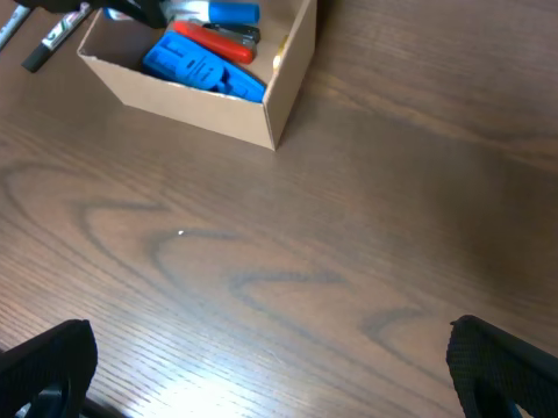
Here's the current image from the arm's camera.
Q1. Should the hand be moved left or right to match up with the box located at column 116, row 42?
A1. Left

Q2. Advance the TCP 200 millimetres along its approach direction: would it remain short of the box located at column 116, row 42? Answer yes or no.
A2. Yes

